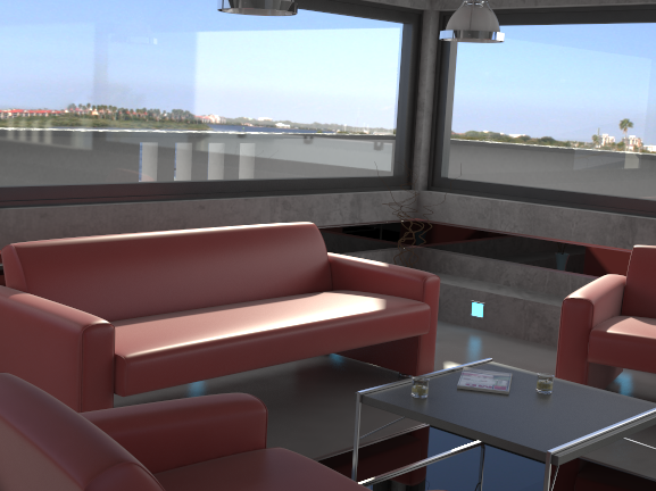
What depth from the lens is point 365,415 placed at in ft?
17.9

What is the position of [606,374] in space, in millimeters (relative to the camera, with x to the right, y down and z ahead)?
(1665, 773, 6126)

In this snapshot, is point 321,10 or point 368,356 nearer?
point 368,356

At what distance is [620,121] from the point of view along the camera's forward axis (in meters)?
7.53

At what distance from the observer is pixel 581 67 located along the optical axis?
7.71 metres

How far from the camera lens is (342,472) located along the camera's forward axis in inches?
182

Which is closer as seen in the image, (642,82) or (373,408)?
(373,408)

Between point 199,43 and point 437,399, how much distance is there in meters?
3.45

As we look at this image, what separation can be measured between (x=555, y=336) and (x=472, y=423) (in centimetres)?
345

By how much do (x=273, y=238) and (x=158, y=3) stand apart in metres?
1.72

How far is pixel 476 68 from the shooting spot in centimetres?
833

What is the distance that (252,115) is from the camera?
7263 mm

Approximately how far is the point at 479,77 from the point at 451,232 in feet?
4.21

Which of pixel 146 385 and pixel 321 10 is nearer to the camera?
pixel 146 385

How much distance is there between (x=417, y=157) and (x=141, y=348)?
4493 millimetres

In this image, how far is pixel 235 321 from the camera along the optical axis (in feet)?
17.1

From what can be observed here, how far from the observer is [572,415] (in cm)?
426

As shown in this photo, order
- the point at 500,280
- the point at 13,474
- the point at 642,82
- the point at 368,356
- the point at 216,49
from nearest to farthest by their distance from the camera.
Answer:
the point at 13,474, the point at 368,356, the point at 216,49, the point at 642,82, the point at 500,280

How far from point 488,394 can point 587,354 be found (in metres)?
1.38

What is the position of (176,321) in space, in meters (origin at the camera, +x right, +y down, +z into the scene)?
(-0.78, 0.39, 5.18)

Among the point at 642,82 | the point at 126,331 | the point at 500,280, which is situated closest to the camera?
the point at 126,331

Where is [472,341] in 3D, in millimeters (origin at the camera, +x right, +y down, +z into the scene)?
(1045, 698, 7378)

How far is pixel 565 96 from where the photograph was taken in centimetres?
781
